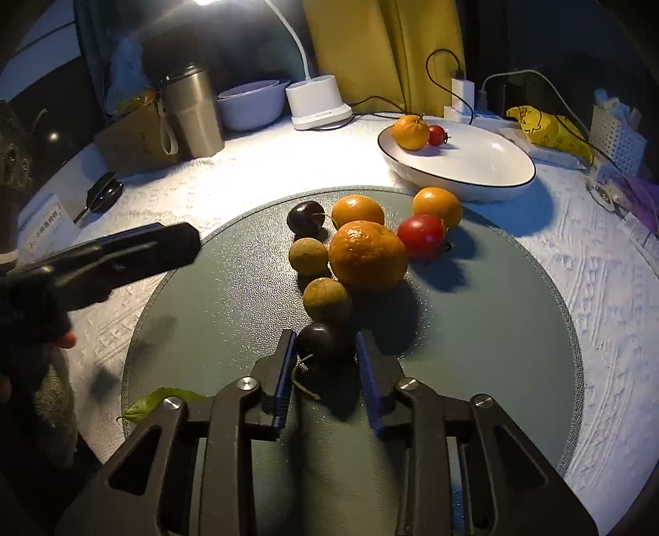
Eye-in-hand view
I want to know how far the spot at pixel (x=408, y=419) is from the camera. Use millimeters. Around 64 mm.
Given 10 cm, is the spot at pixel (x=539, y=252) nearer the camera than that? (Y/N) N.
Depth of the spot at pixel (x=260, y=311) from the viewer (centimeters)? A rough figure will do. Around 16 cm.
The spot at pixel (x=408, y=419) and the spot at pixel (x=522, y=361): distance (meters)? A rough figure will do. Around 0.09 m.
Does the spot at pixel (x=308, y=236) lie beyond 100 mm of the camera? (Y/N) Y.
